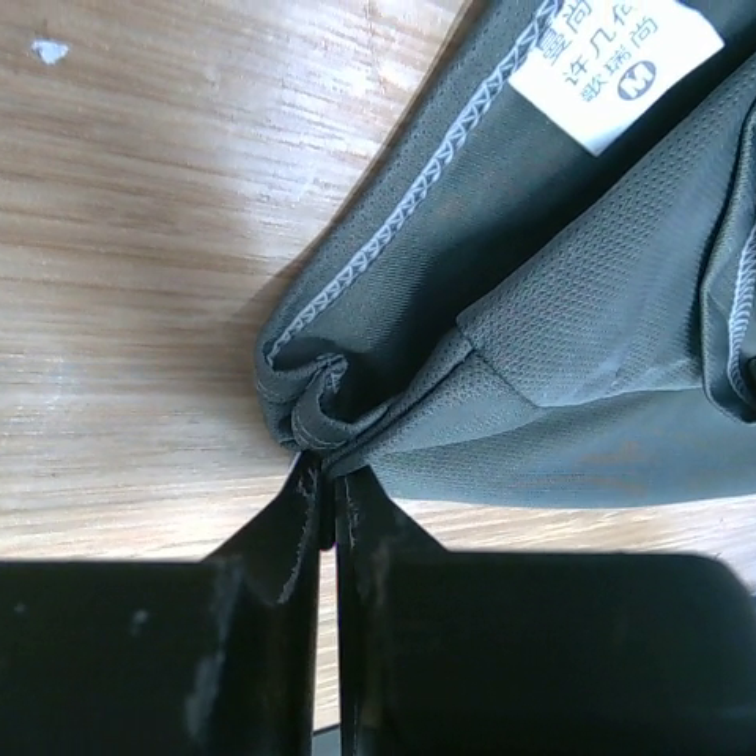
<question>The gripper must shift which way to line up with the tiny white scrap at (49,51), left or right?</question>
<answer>left</answer>
